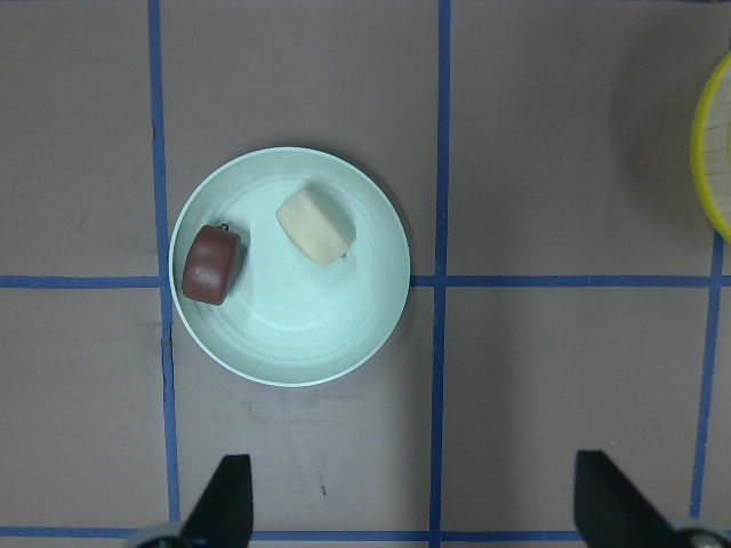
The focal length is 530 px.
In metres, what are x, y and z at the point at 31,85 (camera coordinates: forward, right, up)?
(0.448, -0.289, 0.161)

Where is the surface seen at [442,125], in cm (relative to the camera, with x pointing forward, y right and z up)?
(45.1, 6.1, 12.6)

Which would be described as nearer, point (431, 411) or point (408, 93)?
point (408, 93)

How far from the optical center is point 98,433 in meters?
0.485

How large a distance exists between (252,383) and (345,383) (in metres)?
0.084

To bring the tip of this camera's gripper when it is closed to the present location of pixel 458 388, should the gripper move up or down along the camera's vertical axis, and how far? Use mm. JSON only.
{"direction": "down", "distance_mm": 46}

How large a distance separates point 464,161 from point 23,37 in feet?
1.274

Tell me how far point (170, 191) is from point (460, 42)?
0.278m

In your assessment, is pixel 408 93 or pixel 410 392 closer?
pixel 408 93

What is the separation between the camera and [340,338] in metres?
0.468

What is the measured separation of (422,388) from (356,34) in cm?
31.2

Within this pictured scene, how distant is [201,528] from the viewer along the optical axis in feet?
0.366

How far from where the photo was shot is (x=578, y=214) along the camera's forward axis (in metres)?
0.459

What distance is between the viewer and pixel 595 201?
457 mm

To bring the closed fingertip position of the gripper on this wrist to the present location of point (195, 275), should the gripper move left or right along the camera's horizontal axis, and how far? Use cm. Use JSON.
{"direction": "left", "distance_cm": 15.2}

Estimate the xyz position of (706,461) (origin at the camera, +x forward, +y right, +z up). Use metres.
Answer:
(0.484, 0.309, -0.174)

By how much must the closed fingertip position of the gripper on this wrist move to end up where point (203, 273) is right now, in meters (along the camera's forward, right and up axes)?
(0.263, -0.145, 0.058)

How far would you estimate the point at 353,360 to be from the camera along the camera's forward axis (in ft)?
1.501

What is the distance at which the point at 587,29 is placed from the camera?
441 millimetres

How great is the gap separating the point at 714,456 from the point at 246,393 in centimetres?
43.3

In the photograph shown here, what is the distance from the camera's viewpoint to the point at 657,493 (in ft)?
1.600

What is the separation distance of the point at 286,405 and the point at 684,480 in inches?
14.72

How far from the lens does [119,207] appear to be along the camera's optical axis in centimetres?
46.1

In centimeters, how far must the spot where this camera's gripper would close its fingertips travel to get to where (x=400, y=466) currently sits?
34.8
